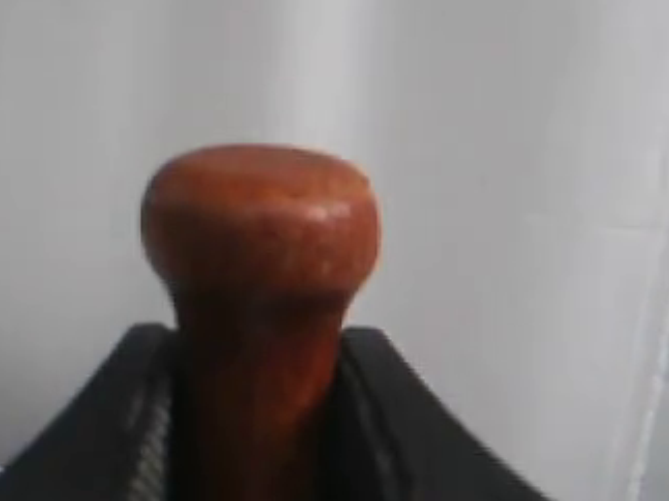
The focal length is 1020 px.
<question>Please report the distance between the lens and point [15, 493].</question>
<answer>approx. 78mm</answer>
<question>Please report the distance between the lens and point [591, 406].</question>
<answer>approx. 601mm</answer>
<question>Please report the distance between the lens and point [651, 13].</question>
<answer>approx. 540mm</answer>
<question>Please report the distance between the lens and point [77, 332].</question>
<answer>approx. 745mm</answer>
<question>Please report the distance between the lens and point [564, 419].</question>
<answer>approx. 608mm</answer>
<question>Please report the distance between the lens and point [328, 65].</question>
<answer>approx. 621mm</answer>
